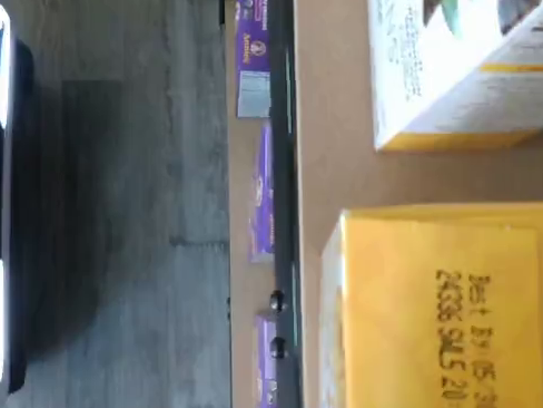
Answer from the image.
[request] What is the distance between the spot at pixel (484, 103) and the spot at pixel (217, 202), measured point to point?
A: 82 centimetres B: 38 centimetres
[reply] A
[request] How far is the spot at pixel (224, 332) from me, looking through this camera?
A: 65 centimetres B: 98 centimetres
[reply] B
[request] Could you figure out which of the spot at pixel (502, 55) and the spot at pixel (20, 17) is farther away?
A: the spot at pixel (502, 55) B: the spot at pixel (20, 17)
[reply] B
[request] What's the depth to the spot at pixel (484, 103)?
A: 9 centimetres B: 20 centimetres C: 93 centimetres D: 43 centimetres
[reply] B
